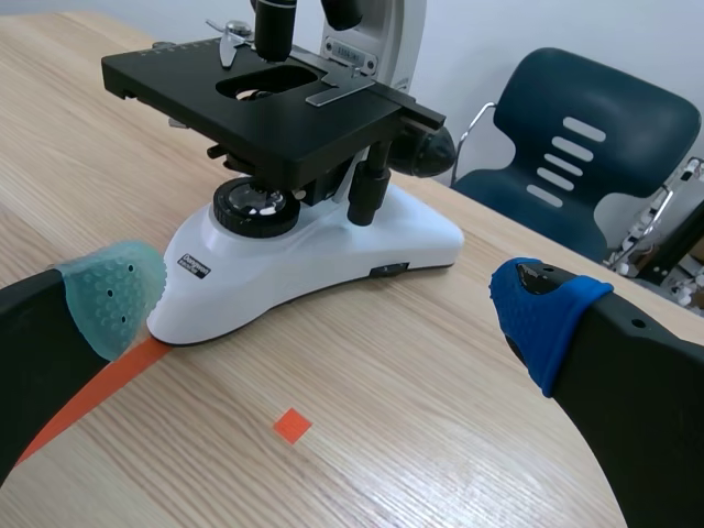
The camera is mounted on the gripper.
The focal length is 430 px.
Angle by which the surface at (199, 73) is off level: 0 degrees
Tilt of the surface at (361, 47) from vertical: 6 degrees
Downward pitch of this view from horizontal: 42 degrees
